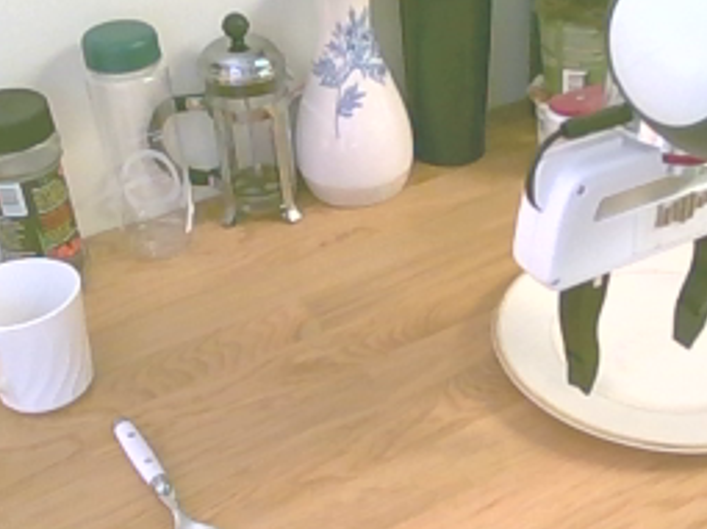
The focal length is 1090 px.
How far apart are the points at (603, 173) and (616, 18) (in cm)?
13.4
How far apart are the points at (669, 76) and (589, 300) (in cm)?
22.1
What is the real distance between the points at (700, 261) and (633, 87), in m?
0.26
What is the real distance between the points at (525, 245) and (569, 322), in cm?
8.5
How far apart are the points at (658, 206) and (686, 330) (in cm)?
13.5
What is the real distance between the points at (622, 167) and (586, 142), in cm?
2.4
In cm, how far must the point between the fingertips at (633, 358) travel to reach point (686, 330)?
4.2
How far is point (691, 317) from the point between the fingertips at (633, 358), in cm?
4.7
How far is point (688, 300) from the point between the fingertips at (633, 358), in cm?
5.2
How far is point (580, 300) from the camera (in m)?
0.64
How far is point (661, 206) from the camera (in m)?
0.61
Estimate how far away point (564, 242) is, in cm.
58.6
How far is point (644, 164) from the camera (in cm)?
58.8
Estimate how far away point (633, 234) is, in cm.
61.4
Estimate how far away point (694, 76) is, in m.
0.42
